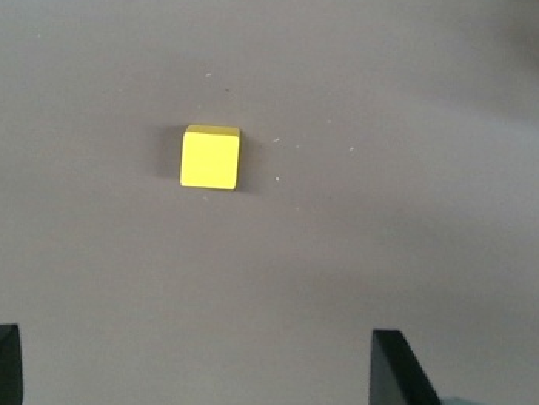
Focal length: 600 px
forward end effector travel left to the yellow block: 367 millimeters.
